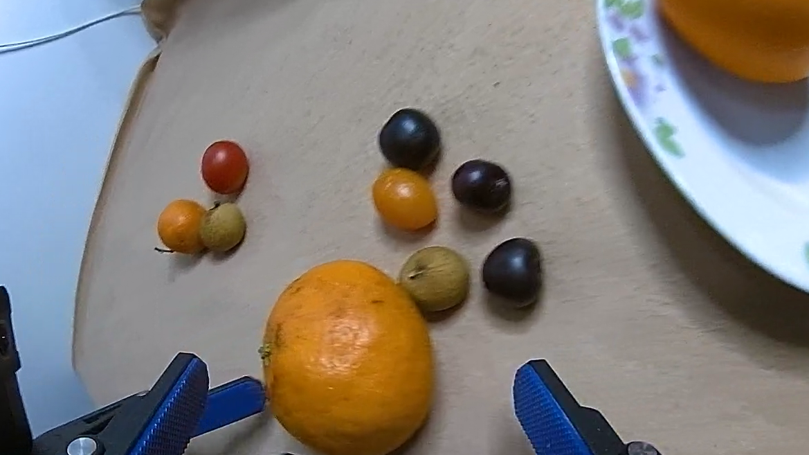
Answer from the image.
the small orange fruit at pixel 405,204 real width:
2.4 cm
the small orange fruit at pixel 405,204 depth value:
17.1 cm
